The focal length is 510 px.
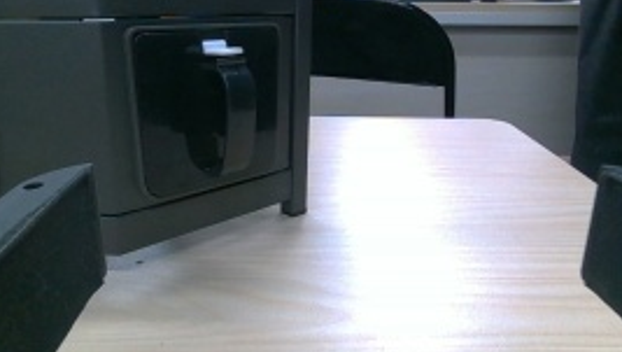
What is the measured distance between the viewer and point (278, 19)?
24.7cm

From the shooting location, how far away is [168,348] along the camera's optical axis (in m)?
0.183

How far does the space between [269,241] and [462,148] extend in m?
0.247

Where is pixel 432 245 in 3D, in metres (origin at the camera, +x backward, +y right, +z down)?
(-0.268, 0.063, 0.036)

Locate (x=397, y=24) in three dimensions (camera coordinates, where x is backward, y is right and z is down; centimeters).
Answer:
(-101.0, 17.2, -30.5)

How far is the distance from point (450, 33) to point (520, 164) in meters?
1.268

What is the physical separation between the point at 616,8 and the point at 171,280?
135.5 centimetres

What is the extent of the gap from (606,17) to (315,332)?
1350 millimetres

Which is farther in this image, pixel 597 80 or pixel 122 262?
pixel 597 80

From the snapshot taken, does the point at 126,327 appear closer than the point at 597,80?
Yes

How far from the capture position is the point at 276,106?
10.16 inches

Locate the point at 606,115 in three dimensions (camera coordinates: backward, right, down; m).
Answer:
(-1.284, 0.741, -0.153)

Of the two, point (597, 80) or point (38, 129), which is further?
point (597, 80)

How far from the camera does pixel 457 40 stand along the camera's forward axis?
1.576 metres

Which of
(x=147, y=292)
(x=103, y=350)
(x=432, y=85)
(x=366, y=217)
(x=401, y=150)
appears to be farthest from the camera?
(x=432, y=85)

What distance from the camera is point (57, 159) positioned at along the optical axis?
0.208 meters

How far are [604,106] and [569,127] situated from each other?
375mm

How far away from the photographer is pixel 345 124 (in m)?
0.536

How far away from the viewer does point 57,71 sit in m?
0.196

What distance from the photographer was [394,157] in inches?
16.63

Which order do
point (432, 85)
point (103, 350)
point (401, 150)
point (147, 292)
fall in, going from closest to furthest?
point (103, 350)
point (147, 292)
point (401, 150)
point (432, 85)

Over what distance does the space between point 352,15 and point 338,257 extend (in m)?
0.860

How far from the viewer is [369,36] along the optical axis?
41.22 inches
